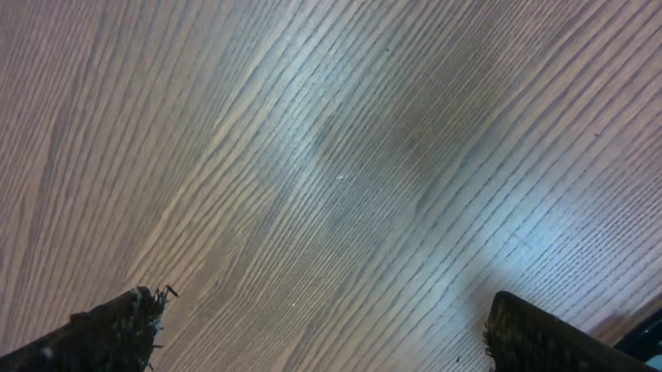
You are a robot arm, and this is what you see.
Pixel (277, 146) — depth, in meters? No need to be exact. Number only. 0.27
what is distance of pixel (421, 106) to the camera
(Unit: meters) No need to be exact. Number only. 0.25
What's the depth of pixel (455, 329) in this frame, in meters? No need to be exact. Number only. 0.29
pixel (623, 187) further from lens than pixel (66, 136) nope
Need depth of pixel (296, 288) from the camera. (Unit: meters) No need to be exact. Number only. 0.30
